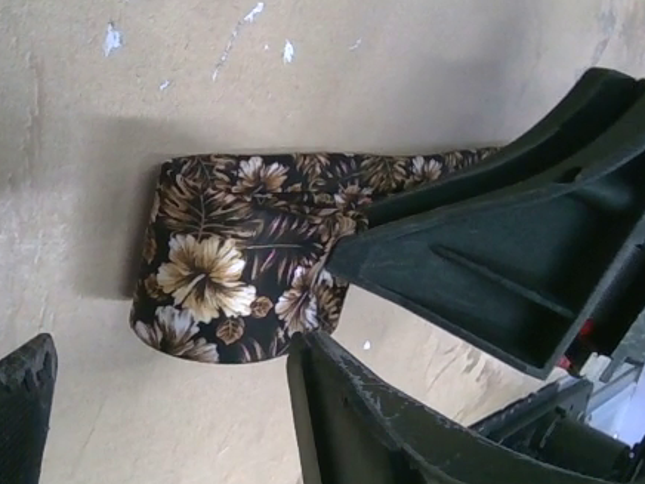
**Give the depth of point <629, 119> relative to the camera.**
The camera is 21.3 centimeters from point <629, 119>.

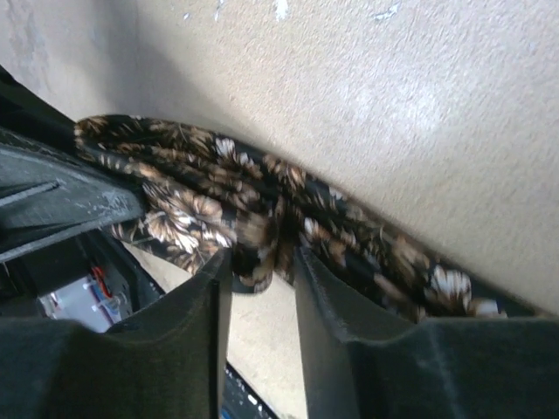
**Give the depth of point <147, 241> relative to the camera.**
The camera is 16.5 centimeters from point <147, 241>.

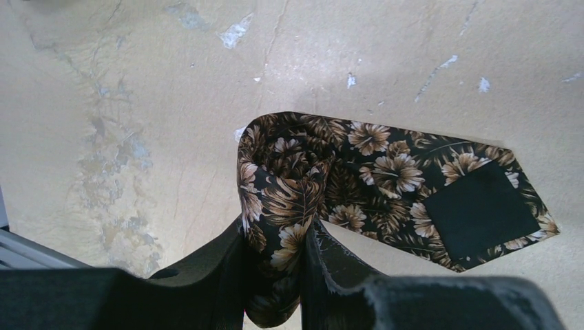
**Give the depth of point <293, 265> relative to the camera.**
The camera is 11.2 centimeters from point <293, 265>.

